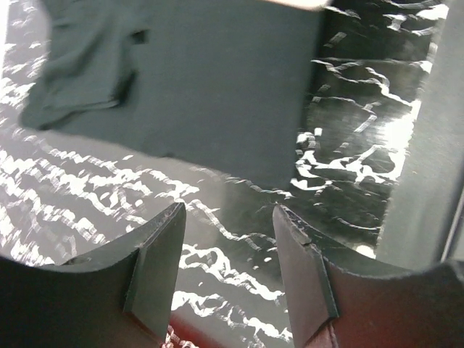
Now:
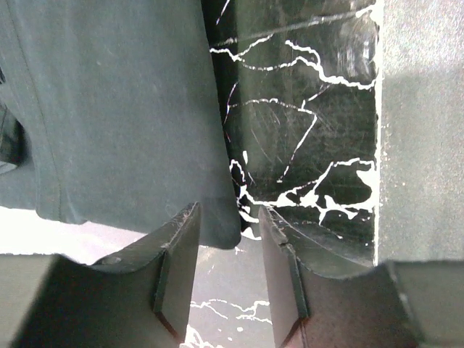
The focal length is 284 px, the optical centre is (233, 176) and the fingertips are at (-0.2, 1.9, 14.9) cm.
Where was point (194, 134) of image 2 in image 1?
[288, 108]
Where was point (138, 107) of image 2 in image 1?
[250, 83]
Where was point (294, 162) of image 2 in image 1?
[349, 140]
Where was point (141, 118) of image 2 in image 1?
[247, 90]
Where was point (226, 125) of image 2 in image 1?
[310, 108]
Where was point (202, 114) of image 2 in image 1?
[298, 96]
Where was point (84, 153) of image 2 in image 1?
[187, 106]
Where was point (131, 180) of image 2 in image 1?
[221, 131]
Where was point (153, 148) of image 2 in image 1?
[249, 112]
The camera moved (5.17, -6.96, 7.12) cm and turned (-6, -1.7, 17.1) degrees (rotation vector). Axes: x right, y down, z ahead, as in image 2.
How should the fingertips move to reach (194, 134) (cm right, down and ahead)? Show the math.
Same point in image 1: (288, 108)
Lens distortion: small
With the camera's turn undone = (288, 108) rotated by (6, 1.7, -17.1) degrees = (271, 60)
Parallax in x = 271 - 194 = 77 px
Pixels from centre = 271 - 233 = 38 px
Depth = (focal length · move right - pixels from centre · move ahead) / parallax = (284 · 5.17 - 38 · 7.12) / 77 = (1468.28 - 270.56) / 77 = 1197.72 / 77 = 15.6 cm
Right of the camera = (x - centre x) · depth / focal length = (194 - 233) · 15.6 / 284 = -2.1 cm
Down from the camera = (y - centre y) · depth / focal length = (134 - 176) · 15.6 / 284 = -2.3 cm
From the fingertips = (right, down, depth) - fingertips = (-2.1, -2.3, 15.6) - (-0.2, 1.9, 14.9) = (-1.9, -4.2, 0.7) cm
Would the fingertips close on that exact spot? no
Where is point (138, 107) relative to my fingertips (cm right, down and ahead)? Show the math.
Same point in image 1: (250, 83)
Lens distortion: small
With the camera's turn undone = (250, 83) rotated by (6, 1.7, -17.1) degrees = (225, 47)
Parallax in x = 225 - 138 = 87 px
Pixels from centre = 225 - 233 = -8 px
Depth = (focal length · move right - pixels from centre · move ahead) / parallax = (284 · 5.17 - (-8) · 7.12) / 87 = (1468.28 - (-56.96)) / 87 = 1525.24 / 87 = 17.5 cm
Right of the camera = (x - centre x) · depth / focal length = (138 - 233) · 17.5 / 284 = -5.9 cm
Down from the camera = (y - centre y) · depth / focal length = (107 - 176) · 17.5 / 284 = -4.3 cm
From the fingertips = (right, down, depth) - fingertips = (-5.9, -4.3, 17.5) - (-0.2, 1.9, 14.9) = (-5.7, -6.2, 2.6) cm
Would the fingertips close on that exact spot? no
